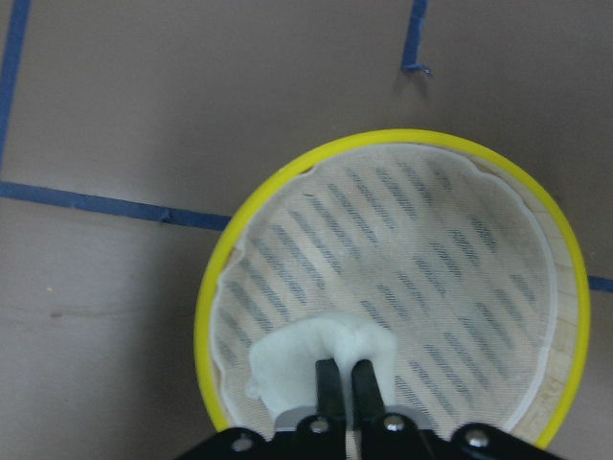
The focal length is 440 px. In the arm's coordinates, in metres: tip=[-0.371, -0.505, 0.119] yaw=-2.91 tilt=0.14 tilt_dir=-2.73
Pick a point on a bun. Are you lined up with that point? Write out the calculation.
Bun: pixel (286, 368)
Spot straight below the gripper: (309, 322)
Gap right in the picture ≈ -0.019 m
Gap up in the picture ≈ 0.003 m
Picture right, in the arm's axes = (cos(yaw), sin(yaw)) = (cos(-2.91), sin(-2.91)) = (-0.973, -0.230)
Picture up, in the arm's axes = (-sin(yaw), cos(yaw)) = (0.230, -0.973)
Move = gap right * picture right + gap up * picture up = -0.019 * (-0.973, -0.230) + 0.003 * (0.230, -0.973) = (0.019, 0.001) m
New position = tip + move = (-0.371, -0.505) + (0.019, 0.001) = (-0.352, -0.504) m
Distance to move = sqrt(0.019^2 + 0.001^2) = 0.019 m
Lined up (within 0.02 m)? 0.019 < 0.02, so yes
